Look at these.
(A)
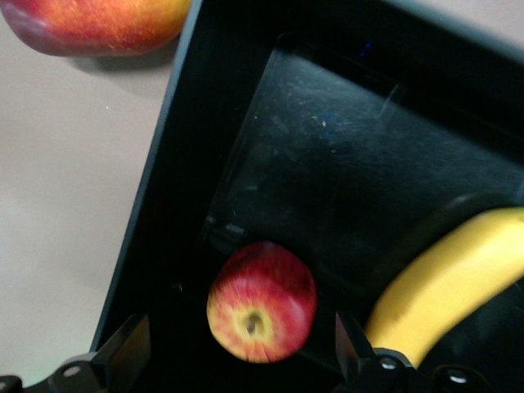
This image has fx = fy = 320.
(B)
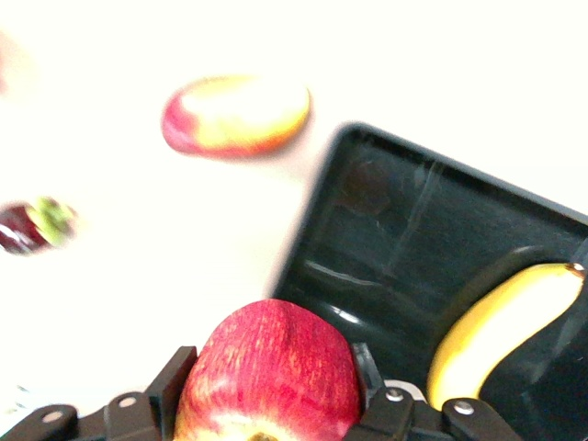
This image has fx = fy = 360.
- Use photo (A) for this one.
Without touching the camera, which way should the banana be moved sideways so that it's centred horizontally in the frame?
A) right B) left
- B
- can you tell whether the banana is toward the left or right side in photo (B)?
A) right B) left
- A
